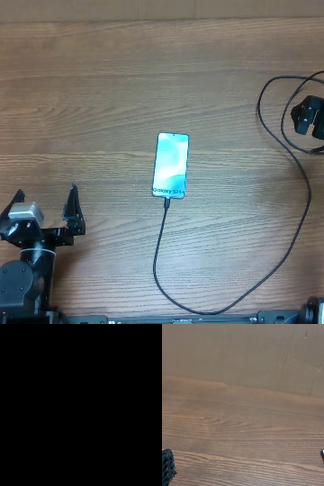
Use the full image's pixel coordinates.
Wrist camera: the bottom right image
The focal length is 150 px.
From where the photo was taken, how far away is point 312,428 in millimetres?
425

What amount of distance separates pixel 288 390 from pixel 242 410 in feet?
0.903

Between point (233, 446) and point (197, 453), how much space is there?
77mm

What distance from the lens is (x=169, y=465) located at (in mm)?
86

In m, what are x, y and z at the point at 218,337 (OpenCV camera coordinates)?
(-0.091, -0.247, 0.533)

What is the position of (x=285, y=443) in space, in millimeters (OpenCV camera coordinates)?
(104, 94, 353)

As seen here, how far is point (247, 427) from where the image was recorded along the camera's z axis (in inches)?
15.12

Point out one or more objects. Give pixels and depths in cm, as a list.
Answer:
- cardboard wall (244, 355): 56.3 cm

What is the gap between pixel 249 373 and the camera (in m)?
0.595

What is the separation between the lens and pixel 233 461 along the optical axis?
0.944ft

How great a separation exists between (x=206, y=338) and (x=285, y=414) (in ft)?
1.278

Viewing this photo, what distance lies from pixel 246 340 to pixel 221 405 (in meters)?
0.264

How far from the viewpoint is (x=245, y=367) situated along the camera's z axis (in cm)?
58.4

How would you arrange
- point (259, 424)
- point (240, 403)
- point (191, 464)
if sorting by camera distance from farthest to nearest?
point (240, 403), point (259, 424), point (191, 464)

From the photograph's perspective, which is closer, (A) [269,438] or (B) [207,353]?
(A) [269,438]

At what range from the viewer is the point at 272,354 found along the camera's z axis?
56.0 cm

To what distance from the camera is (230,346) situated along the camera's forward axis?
0.547 m

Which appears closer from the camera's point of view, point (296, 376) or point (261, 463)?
point (261, 463)
